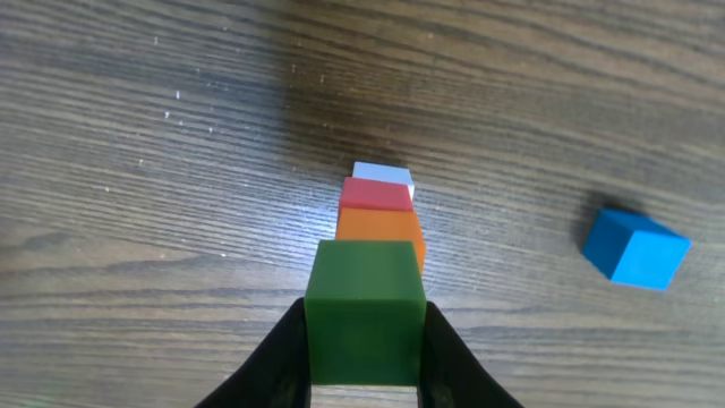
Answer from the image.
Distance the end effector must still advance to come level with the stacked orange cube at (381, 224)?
0.028 m
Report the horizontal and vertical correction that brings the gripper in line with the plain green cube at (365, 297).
right 0.001 m; up 0.017 m
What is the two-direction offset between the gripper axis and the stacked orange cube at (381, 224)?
right 0.006 m; up 0.013 m
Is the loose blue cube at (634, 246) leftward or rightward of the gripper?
right
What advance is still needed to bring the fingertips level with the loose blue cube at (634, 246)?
0.060 m
